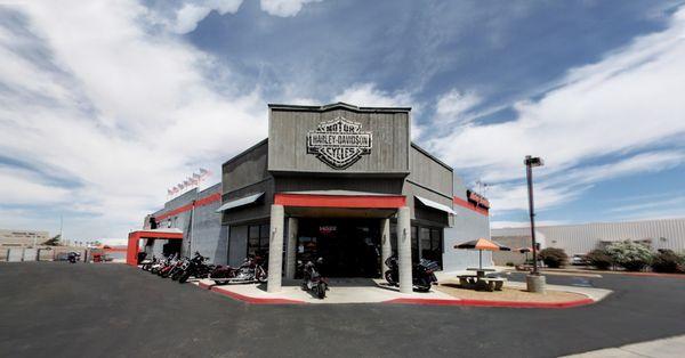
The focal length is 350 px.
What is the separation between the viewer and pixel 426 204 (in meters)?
18.9

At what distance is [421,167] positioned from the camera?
65.7ft

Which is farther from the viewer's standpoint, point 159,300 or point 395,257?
point 395,257

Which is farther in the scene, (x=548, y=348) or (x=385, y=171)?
(x=385, y=171)

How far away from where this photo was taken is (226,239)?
85.5ft

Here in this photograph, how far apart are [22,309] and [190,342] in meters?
7.32

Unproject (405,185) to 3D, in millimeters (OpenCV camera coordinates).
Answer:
(3194, 317, 17797)

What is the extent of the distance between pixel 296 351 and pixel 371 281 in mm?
11287

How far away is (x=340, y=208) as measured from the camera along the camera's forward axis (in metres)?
15.9

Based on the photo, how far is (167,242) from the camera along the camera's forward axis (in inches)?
1593

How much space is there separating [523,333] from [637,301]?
31.4 feet

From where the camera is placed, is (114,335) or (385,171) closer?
(114,335)

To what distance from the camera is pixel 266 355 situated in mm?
7043

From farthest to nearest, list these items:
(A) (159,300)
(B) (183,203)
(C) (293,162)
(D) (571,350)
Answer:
1. (B) (183,203)
2. (C) (293,162)
3. (A) (159,300)
4. (D) (571,350)

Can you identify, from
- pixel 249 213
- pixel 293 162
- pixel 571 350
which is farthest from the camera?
pixel 249 213

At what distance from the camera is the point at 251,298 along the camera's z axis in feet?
42.6

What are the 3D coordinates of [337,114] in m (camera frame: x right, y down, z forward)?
(-0.24, -2.96, 16.19)

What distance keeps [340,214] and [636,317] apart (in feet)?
40.1

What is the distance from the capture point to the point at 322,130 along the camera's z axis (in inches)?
628

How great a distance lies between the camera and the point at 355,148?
52.2 ft

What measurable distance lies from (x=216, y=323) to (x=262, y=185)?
417 inches

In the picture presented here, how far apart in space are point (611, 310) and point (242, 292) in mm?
13635

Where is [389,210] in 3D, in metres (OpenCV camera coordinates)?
(2.25, 1.49, 16.75)
